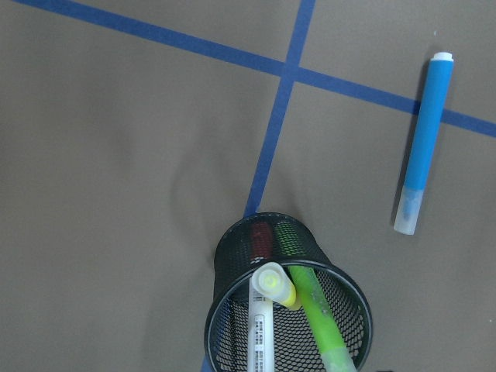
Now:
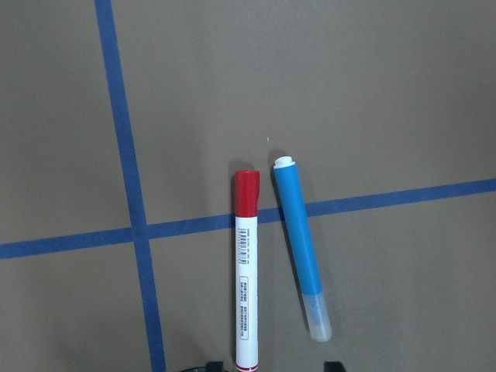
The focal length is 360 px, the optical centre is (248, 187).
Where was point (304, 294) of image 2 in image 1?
[406, 187]
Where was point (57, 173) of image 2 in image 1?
out of view
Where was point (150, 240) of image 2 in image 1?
[295, 82]
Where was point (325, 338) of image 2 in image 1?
[408, 231]
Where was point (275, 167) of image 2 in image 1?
[433, 59]
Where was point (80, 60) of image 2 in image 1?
out of view
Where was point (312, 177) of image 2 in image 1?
[456, 85]
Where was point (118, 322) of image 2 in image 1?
[238, 146]
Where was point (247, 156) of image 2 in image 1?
[410, 40]
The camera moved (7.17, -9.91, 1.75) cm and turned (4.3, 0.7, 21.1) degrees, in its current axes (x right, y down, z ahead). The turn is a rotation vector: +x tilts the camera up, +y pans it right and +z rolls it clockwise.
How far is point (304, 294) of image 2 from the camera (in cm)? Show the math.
In image 1: (406, 187)
Lens distortion: small
Without the rotation = (406, 187) rotated by (-4.3, -0.7, -21.1) degrees = (395, 158)
Shift in y = 158 - 294 = -136 px
Pixels from centre = 158 - 187 = -29 px
Depth = (focal length · move down - pixels from centre · move ahead) / shift = (360 · (-9.91) - (-29) · 1.75) / (-136) = (-3567.6 - (-50.75)) / (-136) = -3516.85 / (-136) = 25.9 cm
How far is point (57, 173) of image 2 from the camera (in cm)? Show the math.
In image 1: out of view, so can't triangulate
Estimated depth ≈ 23.3 cm
